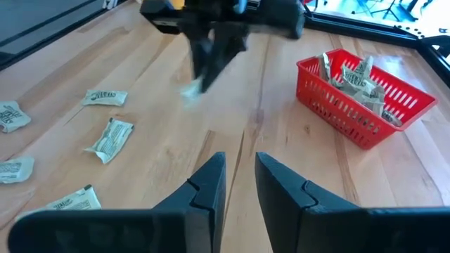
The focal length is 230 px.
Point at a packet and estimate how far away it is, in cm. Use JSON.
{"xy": [107, 147], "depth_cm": 24.7}
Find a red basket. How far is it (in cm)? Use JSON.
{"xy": [352, 119], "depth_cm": 28.1}
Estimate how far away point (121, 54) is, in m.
0.394
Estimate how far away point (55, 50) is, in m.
0.384
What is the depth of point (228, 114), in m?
0.312
